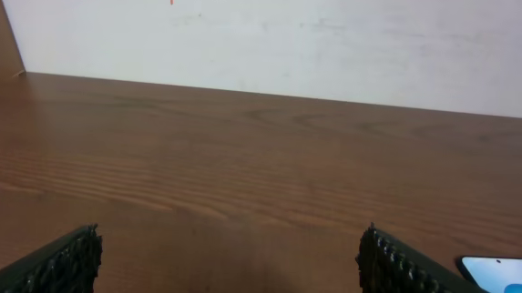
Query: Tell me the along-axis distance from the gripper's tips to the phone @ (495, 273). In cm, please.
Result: Estimated 11.6 cm.
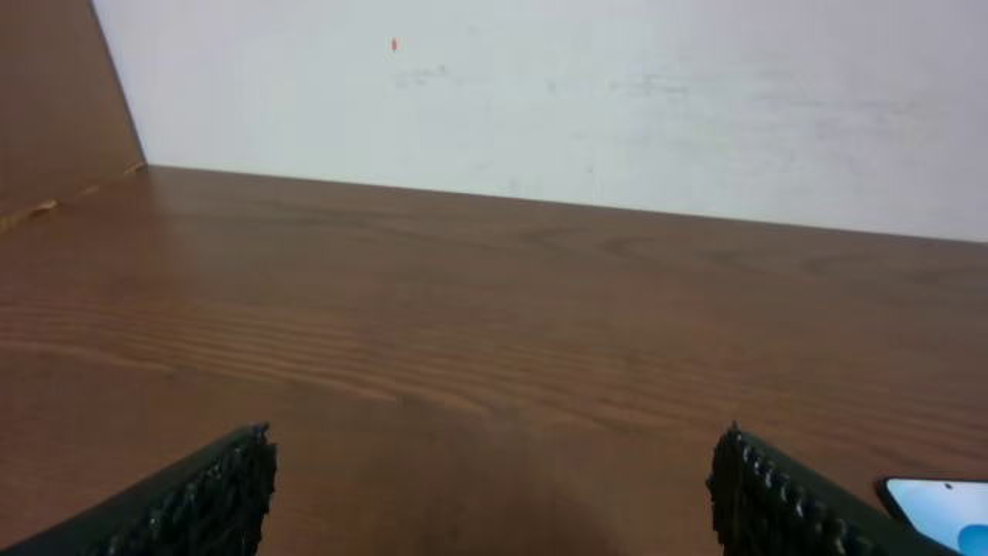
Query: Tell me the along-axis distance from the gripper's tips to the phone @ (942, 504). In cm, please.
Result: Estimated 11.8 cm.
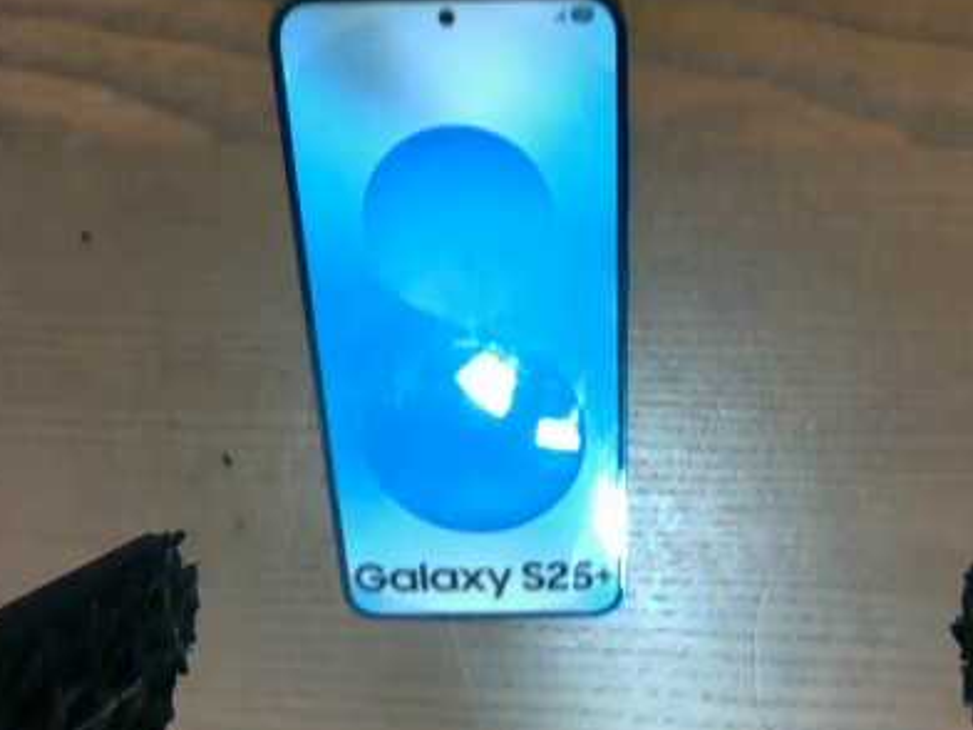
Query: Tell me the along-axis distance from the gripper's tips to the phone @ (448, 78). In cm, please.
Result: Estimated 10.3 cm.
